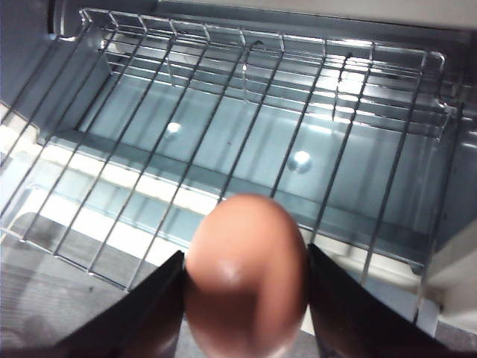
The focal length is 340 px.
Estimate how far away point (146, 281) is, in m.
0.095
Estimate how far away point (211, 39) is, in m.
0.262
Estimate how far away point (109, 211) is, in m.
0.228
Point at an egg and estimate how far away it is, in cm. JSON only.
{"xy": [246, 294], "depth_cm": 9.4}
